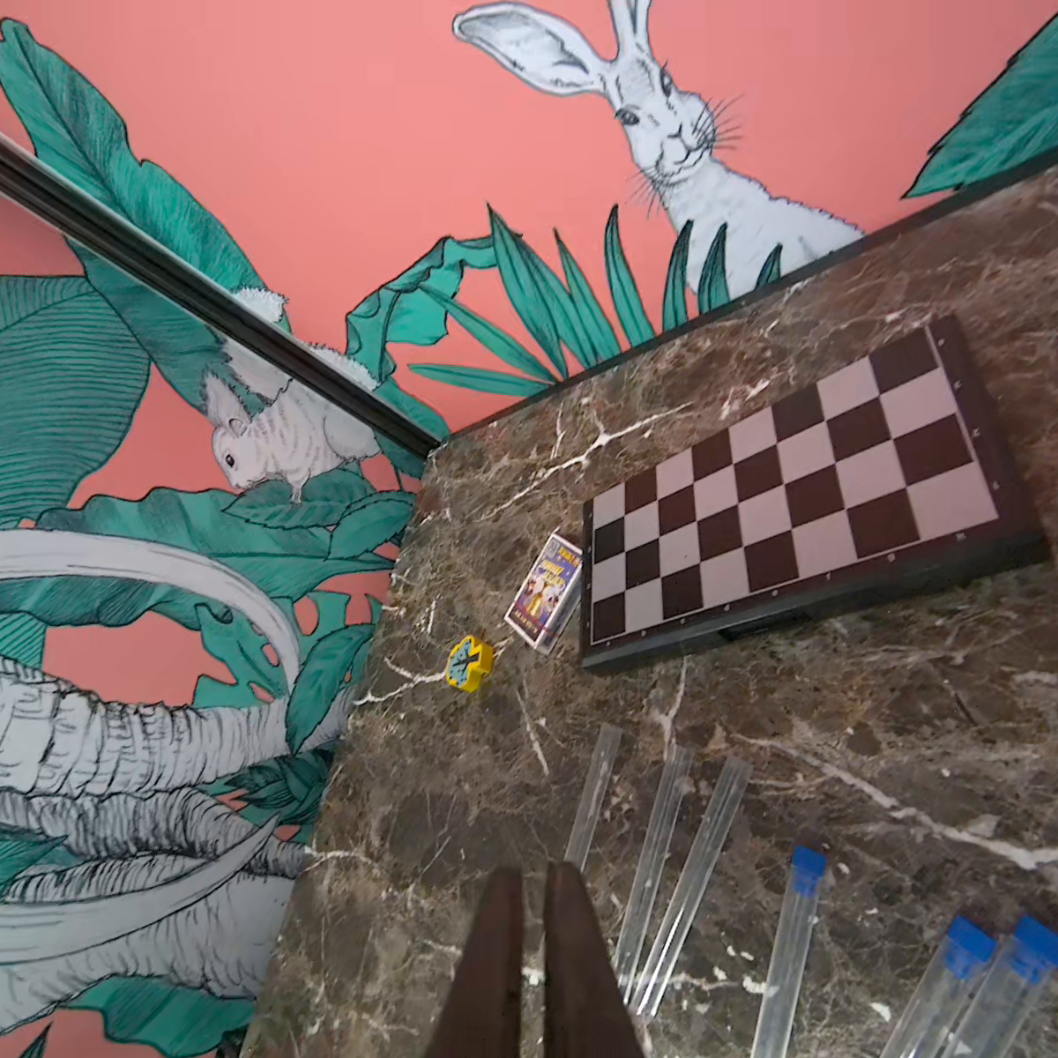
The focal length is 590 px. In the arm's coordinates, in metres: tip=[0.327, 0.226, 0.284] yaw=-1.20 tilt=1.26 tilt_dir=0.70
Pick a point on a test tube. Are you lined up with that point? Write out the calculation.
Test tube: at (797, 912)
Spot straight below the gripper: (989, 983)
Error right in the image ≈ -0.074 m
Error up in the image ≈ 0.030 m
Image right, in the arm's axes = (cos(yaw), sin(yaw)) = (cos(-1.20), sin(-1.20)) = (0.362, -0.932)
Image up, in the arm's axes = (-sin(yaw), cos(yaw)) = (0.932, 0.362)
Move = error right · image right + error up · image up = -0.074 · (0.362, -0.932) + 0.030 · (0.932, 0.362) = (0.001, 0.080) m
New position = tip + move = (0.327, 0.226) + (0.001, 0.080) = (0.328, 0.306) m
Length of the move = √(0.001² + 0.080²) = 0.080 m
Lined up (within 0.02 m)? 0.080 ≥ 0.02, so no
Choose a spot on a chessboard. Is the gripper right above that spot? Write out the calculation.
Chessboard: at (856, 497)
Spot straight below the gripper: (989, 983)
Error right in the image ≈ 0.027 m (measured parallel to the ground, though from here the point appears left of the landing spot)
Error up in the image ≈ 0.214 m
Image right, in the arm's axes = (cos(yaw), sin(yaw)) = (cos(-1.20), sin(-1.20)) = (0.362, -0.932)
Image up, in the arm's axes = (-sin(yaw), cos(yaw)) = (0.932, 0.362)
Move = error right · image right + error up · image up = 0.027 · (0.362, -0.932) + 0.214 · (0.932, 0.362) = (0.209, 0.052) m
New position = tip + move = (0.327, 0.226) + (0.209, 0.052) = (0.536, 0.278) m
Length of the move = √(0.209² + 0.052²) = 0.215 m
Lined up (within 0.02 m)? 0.215 ≥ 0.02, so no
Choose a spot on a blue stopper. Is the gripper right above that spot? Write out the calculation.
Blue stopper: at (809, 861)
Spot straight below the gripper: (989, 983)
Error right in the image ≈ -0.059 m
Error up in the image ≈ 0.050 m
Image right, in the arm's axes = (cos(yaw), sin(yaw)) = (cos(-1.20), sin(-1.20)) = (0.362, -0.932)
Image up, in the arm's axes = (-sin(yaw), cos(yaw)) = (0.932, 0.362)
Move = error right · image right + error up · image up = -0.059 · (0.362, -0.932) + 0.050 · (0.932, 0.362) = (0.025, 0.073) m
New position = tip + move = (0.327, 0.226) + (0.025, 0.073) = (0.352, 0.299) m
Length of the move = √(0.025² + 0.073²) = 0.077 m
Lined up (within 0.02 m)? 0.077 ≥ 0.02, so no
